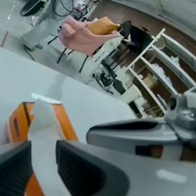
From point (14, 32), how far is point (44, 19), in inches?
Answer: 21.3 in
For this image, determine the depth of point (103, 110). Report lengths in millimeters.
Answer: 530 mm
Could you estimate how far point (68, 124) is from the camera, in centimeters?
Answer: 17.9 cm
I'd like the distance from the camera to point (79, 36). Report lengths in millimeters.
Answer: 1423 mm
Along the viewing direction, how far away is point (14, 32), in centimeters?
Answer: 115.2 cm
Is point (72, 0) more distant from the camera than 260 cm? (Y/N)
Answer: N
